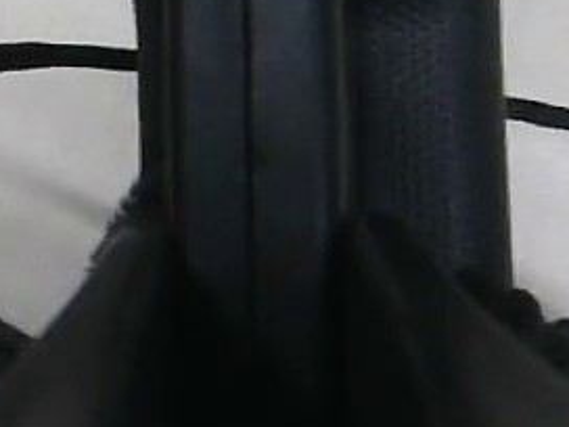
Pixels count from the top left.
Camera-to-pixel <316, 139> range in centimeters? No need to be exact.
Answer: By my estimate, pixel <316, 139> is 11 centimetres from the camera.
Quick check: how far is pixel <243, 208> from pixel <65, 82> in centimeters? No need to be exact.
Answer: Measured in 3D, the distance from pixel <243, 208> to pixel <65, 82> is 23 centimetres.
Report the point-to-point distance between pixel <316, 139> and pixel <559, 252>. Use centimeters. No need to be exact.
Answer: The segment joining pixel <316, 139> and pixel <559, 252> has a length of 23 centimetres.
